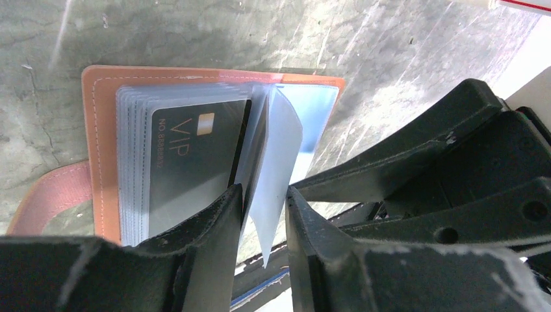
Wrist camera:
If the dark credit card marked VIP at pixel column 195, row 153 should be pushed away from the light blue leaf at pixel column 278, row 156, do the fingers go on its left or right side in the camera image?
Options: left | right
right

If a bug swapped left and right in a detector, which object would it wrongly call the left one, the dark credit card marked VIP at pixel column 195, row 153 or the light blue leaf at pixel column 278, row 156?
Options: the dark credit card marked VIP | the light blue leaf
the light blue leaf

